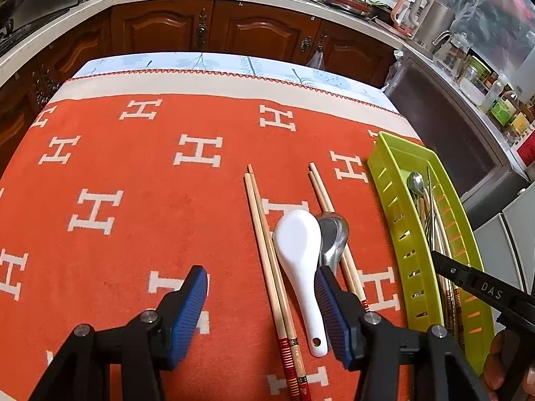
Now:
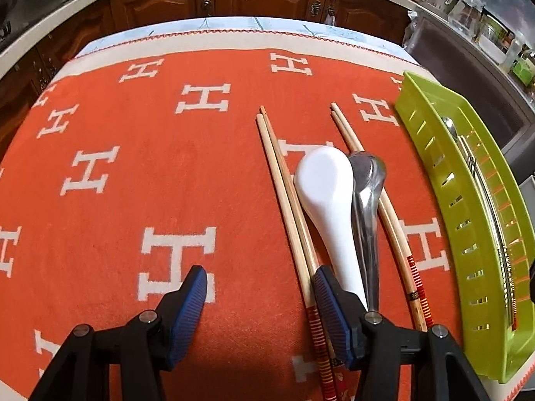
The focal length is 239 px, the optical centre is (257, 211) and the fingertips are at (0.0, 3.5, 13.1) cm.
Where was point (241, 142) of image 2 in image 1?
[230, 199]
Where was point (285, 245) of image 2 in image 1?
[263, 290]
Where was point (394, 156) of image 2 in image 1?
[360, 213]
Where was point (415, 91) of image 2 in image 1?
[386, 152]
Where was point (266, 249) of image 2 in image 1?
[249, 293]
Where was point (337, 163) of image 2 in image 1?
[308, 227]
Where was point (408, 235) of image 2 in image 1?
[364, 282]
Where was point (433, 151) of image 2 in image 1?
[395, 209]
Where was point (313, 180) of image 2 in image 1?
[287, 241]
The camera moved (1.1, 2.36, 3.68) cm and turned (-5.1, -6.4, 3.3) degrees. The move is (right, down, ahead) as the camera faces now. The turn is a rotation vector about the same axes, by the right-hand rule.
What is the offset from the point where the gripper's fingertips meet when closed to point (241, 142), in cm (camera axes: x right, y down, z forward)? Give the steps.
In image 1: (230, 199)
Lens distortion: too large to triangulate
Depth by eye ≈ 17.5 cm
Right of the camera ≈ -1.2 cm
Down from the camera ≈ -5.2 cm
Offset = (right, down, depth) - fingertips = (-1.2, -5.2, 17.5) - (0.0, 3.5, 13.1) = (-1.2, -8.7, 4.4) cm
Would the fingertips close on that exact spot? no
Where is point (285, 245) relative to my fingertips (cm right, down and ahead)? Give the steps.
In image 1: (263, 290)
Lens distortion: too large to triangulate
Depth by eye ≈ 14.1 cm
Right of the camera = (x - centre x) × depth / focal length = (285 - 257) × 14.1 / 239 = 1.7 cm
Down from the camera = (y - centre y) × depth / focal length = (245 - 211) × 14.1 / 239 = 2.0 cm
Offset = (right, down, depth) - fingertips = (1.7, 2.0, 14.1) - (0.0, 3.5, 13.1) = (1.7, -1.5, 1.0) cm
Would the fingertips close on that exact spot? maybe
